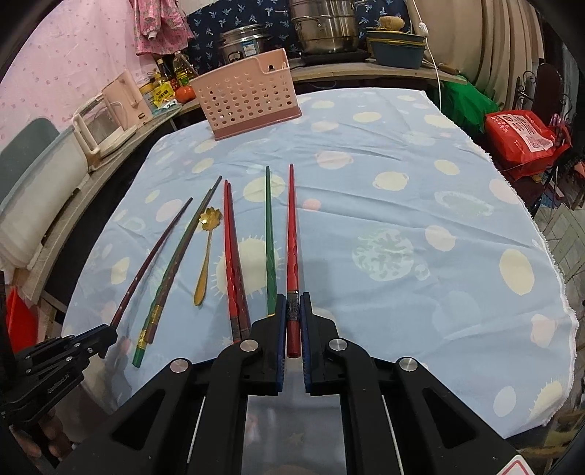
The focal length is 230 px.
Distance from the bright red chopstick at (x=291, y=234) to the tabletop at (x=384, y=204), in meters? Around 0.096 meters, point to point.
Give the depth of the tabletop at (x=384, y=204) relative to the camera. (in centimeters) 20.6 centimeters, roughly.
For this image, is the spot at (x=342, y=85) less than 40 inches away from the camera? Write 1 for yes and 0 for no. 1
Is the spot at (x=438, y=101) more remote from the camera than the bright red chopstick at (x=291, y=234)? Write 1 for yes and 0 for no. 1
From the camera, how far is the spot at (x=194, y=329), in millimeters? It's about 171 millimeters away.
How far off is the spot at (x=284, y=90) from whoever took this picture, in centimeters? Close to 35.0 centimeters.
